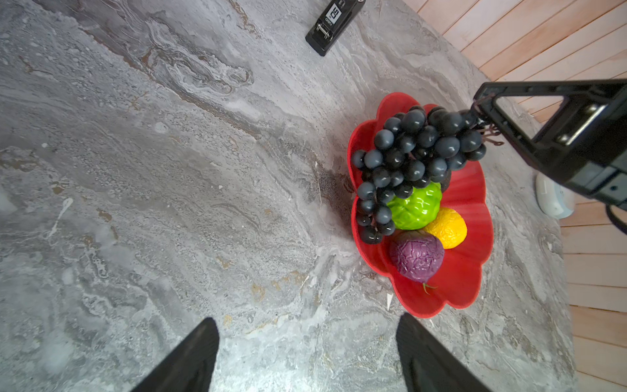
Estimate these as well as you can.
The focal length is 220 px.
> Give an estimate of the distance between the fruit bowl at x=452, y=299 and the green fruit at x=416, y=209.
~12.2 centimetres.
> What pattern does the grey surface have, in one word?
Marbled
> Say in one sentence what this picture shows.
A black robot gripper is at a bunch of dark grapes over a red bowl of colourful fruit or vegetable items.
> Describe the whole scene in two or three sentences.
A red, scalloped bowl sits on a grey veined surface, holding green, yellow and purple items with a bunch of dark grapes on top. A black robotic gripper reaches in from the right, and a black object lies near the top edge. Light wooden planks show at the right, and two dark, blurry finger shapes poke in at the bottom.
